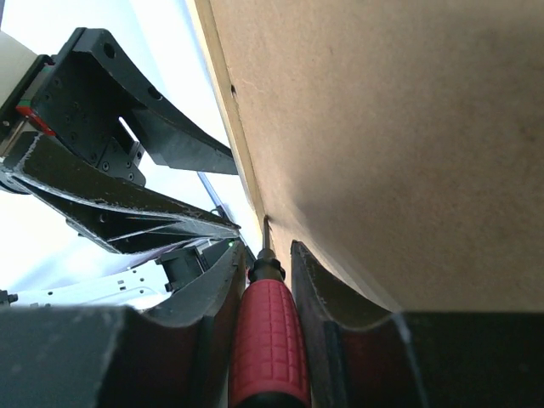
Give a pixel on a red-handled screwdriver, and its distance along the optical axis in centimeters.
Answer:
(268, 340), 9.0 centimeters

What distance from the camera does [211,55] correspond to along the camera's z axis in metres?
0.150

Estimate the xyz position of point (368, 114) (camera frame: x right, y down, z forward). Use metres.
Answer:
(0.021, -0.020, 0.072)

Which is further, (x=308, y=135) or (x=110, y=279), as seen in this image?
(x=110, y=279)

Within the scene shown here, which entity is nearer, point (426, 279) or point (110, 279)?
point (426, 279)

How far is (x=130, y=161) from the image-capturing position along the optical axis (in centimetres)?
22.6

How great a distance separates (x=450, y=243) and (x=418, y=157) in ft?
0.061

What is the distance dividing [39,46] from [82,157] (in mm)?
502

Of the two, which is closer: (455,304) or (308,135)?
(455,304)

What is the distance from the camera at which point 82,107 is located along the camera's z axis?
0.179 meters

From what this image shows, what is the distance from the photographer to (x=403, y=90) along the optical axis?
5.9 centimetres

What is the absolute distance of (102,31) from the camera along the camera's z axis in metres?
0.173

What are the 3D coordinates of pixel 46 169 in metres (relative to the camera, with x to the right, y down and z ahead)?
(-0.100, -0.017, 0.145)

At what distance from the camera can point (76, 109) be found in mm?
176

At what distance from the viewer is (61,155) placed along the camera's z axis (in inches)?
5.94

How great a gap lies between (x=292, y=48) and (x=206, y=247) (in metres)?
0.515

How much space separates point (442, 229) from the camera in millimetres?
66

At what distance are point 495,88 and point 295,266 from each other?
3.83 inches
